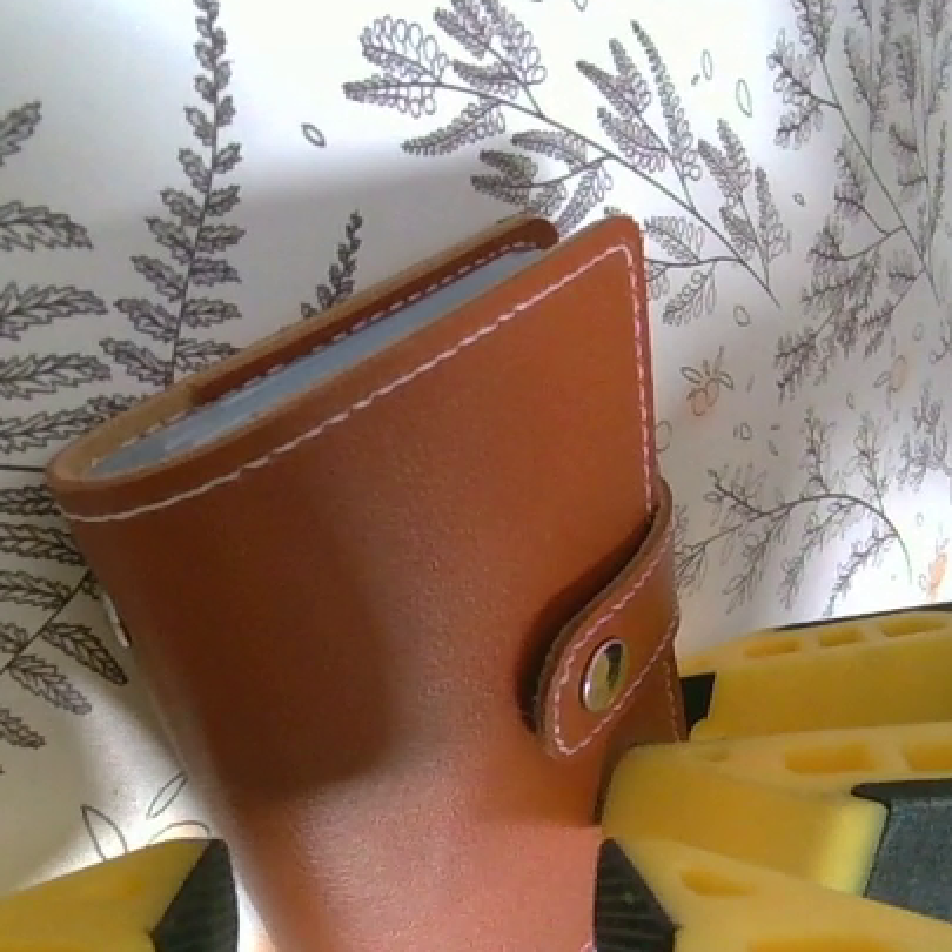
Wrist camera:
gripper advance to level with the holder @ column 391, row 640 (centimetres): 1.2
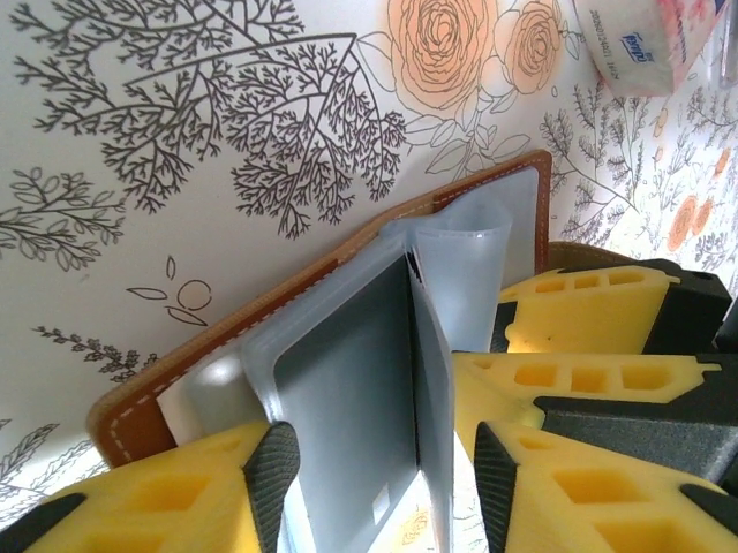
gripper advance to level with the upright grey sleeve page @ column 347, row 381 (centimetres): 1.9
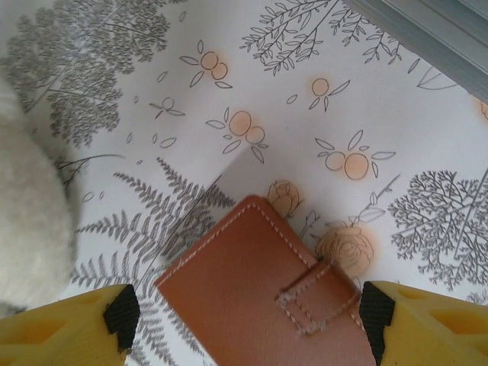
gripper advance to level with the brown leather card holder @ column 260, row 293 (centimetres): 2.9
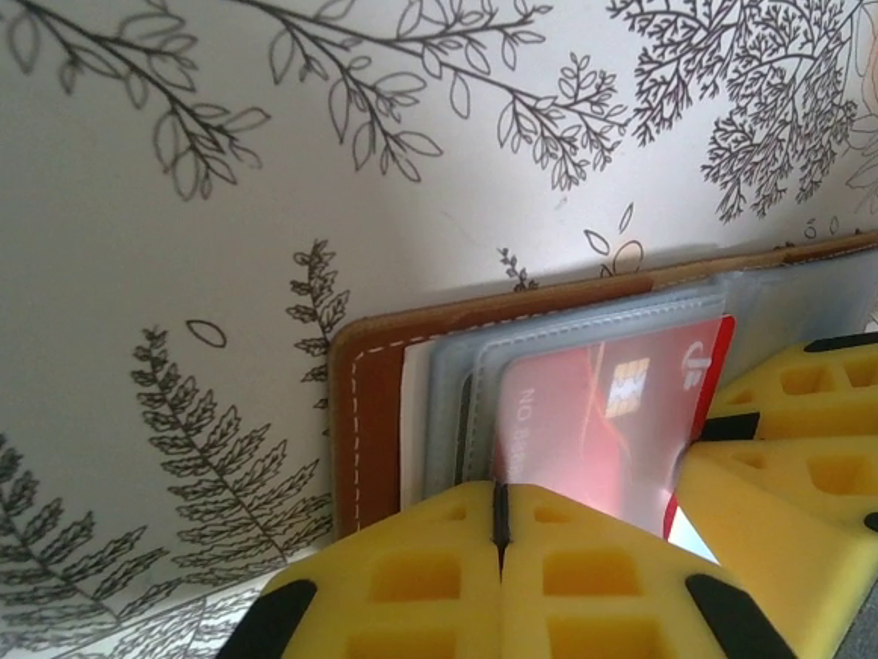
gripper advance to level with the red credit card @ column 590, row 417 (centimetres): 1.4
